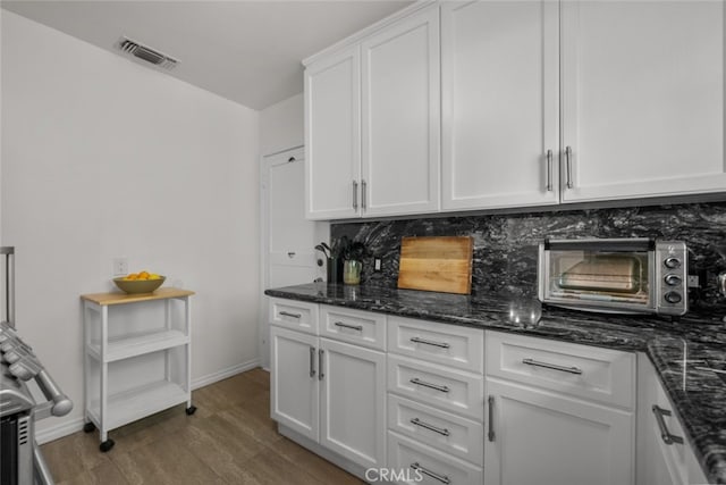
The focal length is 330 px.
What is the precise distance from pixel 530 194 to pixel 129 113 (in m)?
2.75

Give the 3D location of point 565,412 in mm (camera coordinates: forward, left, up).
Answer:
(1133, -696, -585)

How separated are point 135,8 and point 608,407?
2917 mm

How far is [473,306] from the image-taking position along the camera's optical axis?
155 cm

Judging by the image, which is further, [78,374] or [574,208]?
[78,374]

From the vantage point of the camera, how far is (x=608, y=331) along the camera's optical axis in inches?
43.7

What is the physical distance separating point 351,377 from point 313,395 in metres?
0.32

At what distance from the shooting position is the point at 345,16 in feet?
6.42

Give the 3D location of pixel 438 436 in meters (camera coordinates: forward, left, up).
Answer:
(1.41, -0.32, -0.83)

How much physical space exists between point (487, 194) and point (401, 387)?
1014 mm

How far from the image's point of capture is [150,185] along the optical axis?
255 centimetres

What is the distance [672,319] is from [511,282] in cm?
68

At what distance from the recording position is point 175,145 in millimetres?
2689

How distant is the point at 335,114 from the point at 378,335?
145cm

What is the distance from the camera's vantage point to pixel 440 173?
1.76 meters

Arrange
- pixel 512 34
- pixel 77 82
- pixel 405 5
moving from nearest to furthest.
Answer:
pixel 512 34 → pixel 405 5 → pixel 77 82

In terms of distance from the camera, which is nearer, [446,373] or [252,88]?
[446,373]

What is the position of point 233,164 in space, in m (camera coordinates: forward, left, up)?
(3.08, 1.22, 0.73)

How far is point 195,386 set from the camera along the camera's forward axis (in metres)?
2.81

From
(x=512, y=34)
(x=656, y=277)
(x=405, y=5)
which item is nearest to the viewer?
(x=656, y=277)

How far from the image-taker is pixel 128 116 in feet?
7.97

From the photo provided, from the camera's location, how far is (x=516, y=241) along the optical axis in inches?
70.7
